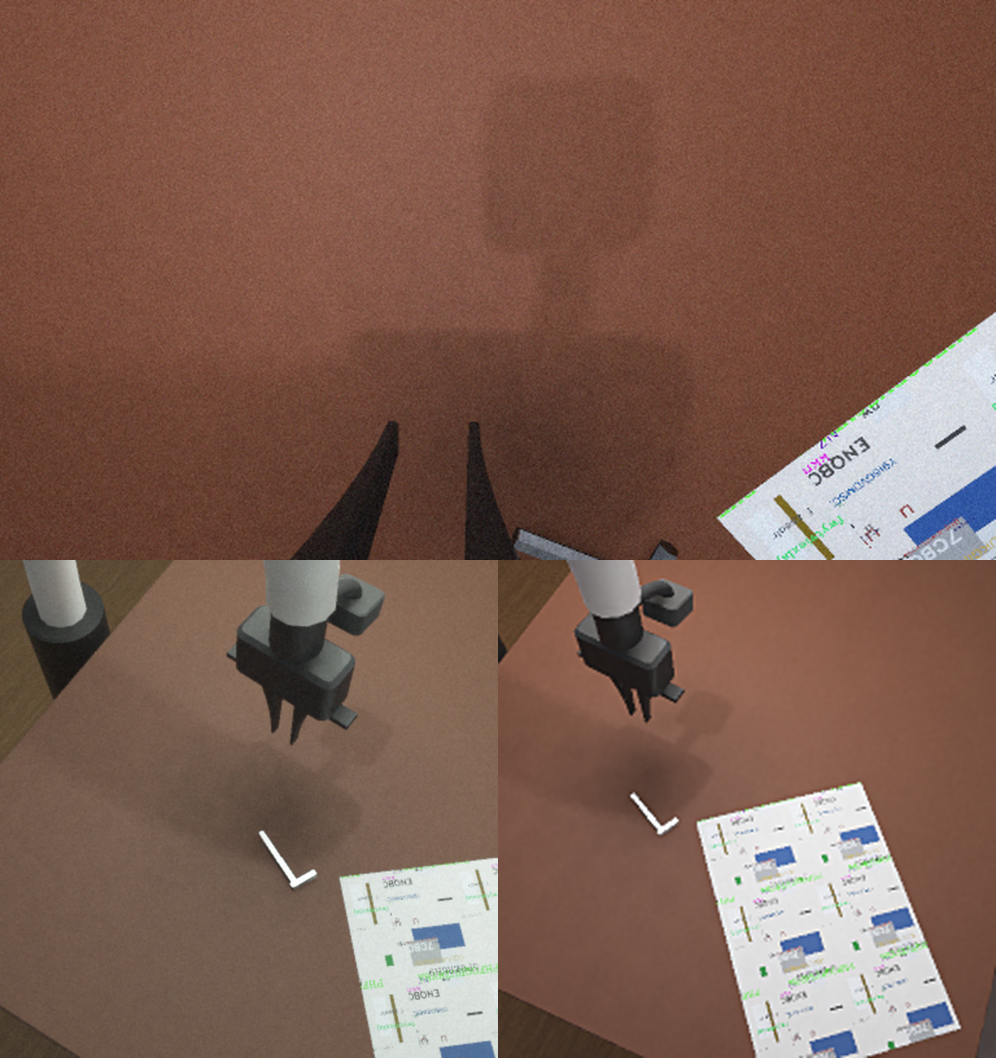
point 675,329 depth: 6.9 inches
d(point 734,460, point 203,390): 8.6 inches
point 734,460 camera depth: 7.4 inches
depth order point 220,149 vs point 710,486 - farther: Point 710,486
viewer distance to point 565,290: 6.8 inches
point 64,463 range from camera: 7.1 inches
